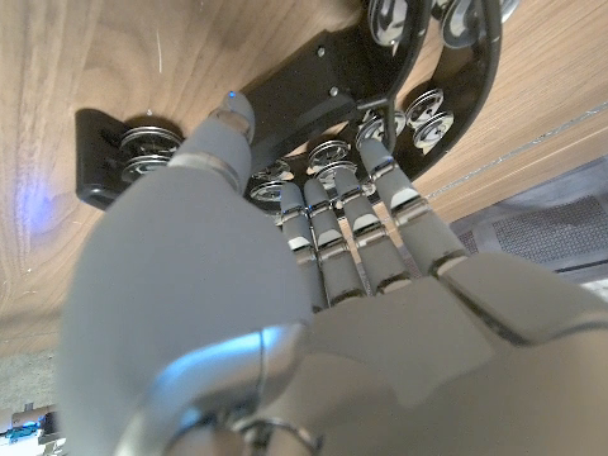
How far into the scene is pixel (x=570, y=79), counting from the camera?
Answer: It's roughly 25.1cm from the lens.
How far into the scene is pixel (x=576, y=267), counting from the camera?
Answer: It's roughly 48.8cm from the lens.
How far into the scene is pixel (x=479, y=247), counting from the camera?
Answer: It's roughly 59.1cm from the lens.
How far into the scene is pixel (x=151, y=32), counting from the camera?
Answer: It's roughly 13.0cm from the lens.
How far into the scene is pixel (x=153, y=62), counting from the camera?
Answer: It's roughly 14.2cm from the lens.
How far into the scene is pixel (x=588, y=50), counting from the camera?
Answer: It's roughly 22.0cm from the lens.
